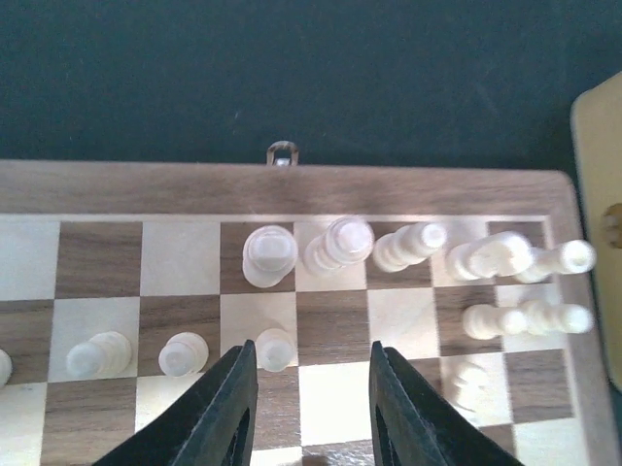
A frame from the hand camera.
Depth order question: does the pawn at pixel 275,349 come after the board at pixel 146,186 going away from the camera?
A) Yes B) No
B)
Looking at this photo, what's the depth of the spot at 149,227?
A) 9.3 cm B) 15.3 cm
B)
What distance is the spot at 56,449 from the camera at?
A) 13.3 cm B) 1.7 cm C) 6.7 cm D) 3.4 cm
A)
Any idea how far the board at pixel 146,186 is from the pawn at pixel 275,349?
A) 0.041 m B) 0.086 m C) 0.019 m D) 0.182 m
B)
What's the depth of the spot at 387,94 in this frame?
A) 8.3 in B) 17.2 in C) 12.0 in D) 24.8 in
A)
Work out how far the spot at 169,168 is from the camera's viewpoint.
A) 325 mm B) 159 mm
B)
